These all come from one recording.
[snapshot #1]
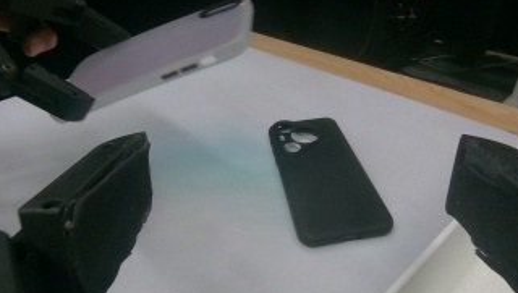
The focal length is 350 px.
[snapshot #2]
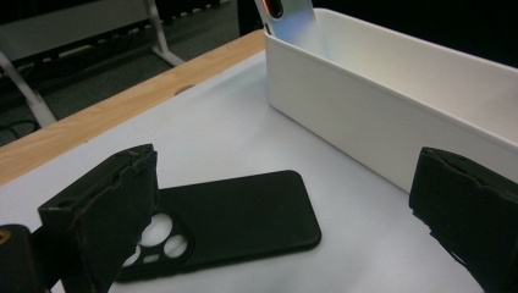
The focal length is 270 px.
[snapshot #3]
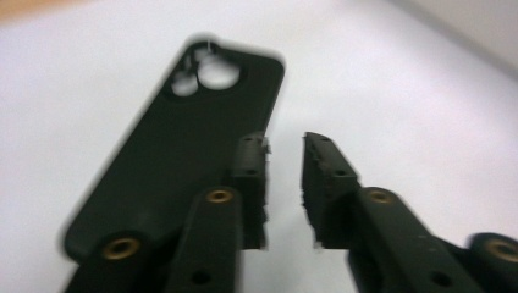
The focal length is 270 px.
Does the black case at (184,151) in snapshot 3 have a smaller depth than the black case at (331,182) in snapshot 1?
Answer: Yes
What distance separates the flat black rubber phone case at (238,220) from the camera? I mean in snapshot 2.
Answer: Approximately 21.6 centimeters
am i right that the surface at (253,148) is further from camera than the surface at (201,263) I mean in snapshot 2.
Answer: Yes
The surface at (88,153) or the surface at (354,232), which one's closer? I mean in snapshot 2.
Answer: The surface at (354,232)
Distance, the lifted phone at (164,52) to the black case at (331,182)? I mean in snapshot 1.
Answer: Approximately 18.1 centimeters
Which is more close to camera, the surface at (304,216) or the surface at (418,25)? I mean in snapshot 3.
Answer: The surface at (304,216)
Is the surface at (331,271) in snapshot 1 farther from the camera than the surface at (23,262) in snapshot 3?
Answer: Yes
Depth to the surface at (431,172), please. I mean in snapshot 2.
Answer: Approximately 8.2 centimeters
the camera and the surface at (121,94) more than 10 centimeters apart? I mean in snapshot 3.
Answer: Yes
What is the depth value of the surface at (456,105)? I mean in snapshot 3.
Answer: Approximately 19.0 centimeters
